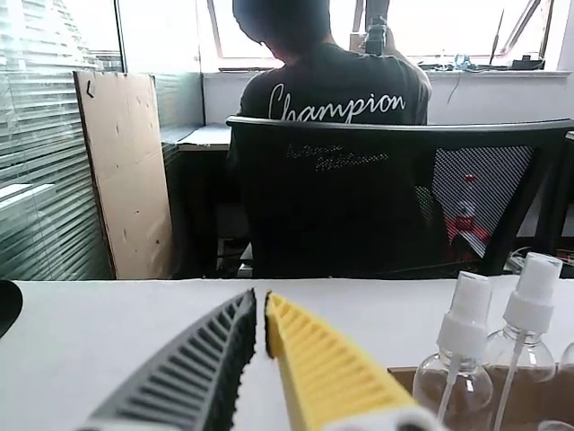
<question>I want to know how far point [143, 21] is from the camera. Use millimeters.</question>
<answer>1347 millimeters.</answer>
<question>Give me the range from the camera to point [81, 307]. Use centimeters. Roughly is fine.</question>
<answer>Estimated at 44 centimeters.</answer>
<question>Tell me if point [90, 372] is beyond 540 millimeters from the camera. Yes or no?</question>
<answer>No.</answer>
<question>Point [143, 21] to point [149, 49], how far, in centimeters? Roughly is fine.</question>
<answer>Around 9 centimeters, point to point.</answer>
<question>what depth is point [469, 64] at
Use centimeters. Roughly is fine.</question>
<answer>It's roughly 225 centimeters from the lens.</answer>
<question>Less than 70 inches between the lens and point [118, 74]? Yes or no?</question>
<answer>Yes.</answer>
